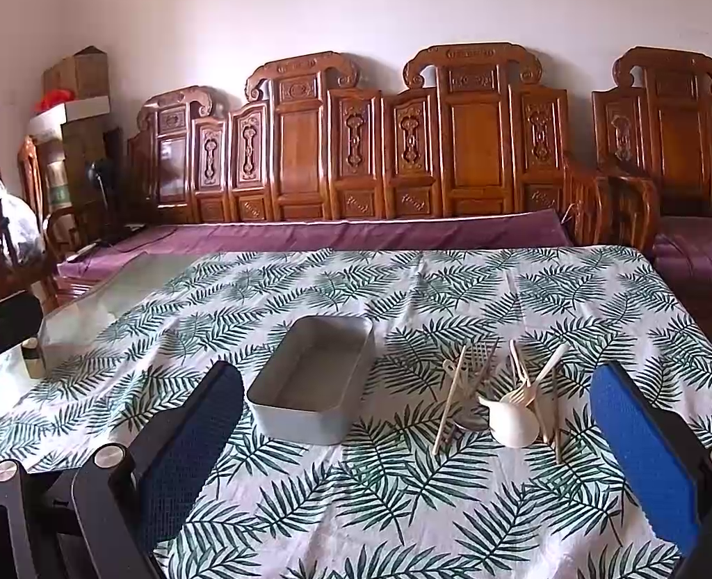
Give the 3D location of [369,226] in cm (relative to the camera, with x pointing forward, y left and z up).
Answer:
(152.7, -4.8, 22.5)

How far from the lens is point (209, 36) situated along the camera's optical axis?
1.677m

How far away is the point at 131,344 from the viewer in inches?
28.91

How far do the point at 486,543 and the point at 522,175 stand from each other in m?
1.371

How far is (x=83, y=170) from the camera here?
6.014 feet

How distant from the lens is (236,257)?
1.087 metres

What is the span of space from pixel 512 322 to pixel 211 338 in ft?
1.689

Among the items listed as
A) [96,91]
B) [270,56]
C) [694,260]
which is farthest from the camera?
[96,91]

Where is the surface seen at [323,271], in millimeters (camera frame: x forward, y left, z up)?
(945, 72, 40)

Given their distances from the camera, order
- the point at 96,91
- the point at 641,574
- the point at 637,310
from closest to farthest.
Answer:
the point at 641,574, the point at 637,310, the point at 96,91

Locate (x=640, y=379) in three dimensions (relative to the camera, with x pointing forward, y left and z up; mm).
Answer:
(467, -368, -129)

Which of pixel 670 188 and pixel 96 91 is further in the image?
pixel 96 91

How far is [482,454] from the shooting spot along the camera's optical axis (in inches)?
16.99

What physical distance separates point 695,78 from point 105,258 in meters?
2.463

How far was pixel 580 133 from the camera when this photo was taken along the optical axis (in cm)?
139.0

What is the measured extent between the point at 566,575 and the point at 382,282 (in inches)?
25.62

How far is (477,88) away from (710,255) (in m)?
1.004

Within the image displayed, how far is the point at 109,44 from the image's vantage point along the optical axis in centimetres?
184.8

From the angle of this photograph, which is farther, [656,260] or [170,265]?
[170,265]

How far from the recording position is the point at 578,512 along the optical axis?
0.330m

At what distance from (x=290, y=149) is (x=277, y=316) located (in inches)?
44.01

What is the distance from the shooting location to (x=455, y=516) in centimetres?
36.5

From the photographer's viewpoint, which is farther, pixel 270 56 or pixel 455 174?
pixel 270 56
